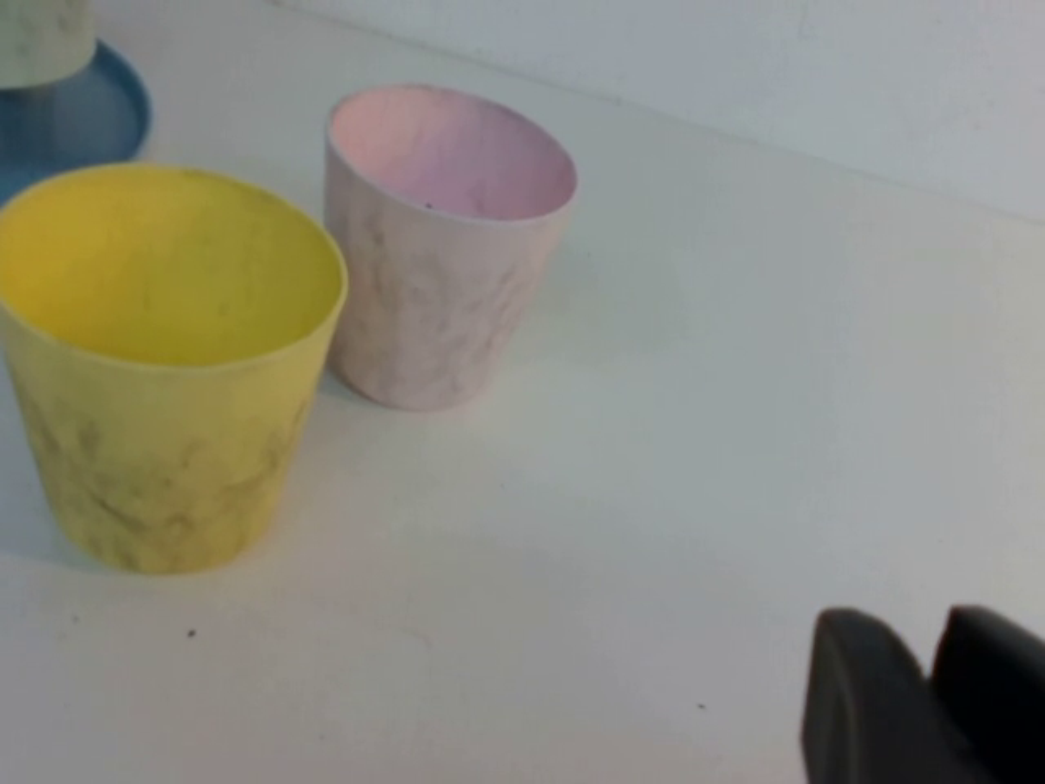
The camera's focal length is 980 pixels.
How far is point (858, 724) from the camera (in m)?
0.09
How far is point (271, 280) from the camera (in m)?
0.27
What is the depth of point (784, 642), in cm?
32.1
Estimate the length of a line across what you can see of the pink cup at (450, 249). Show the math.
Real span ~ 10.8 cm
Edge pixels: (450, 90), (450, 405)
Span in pixels = 405 - 90 = 315 px
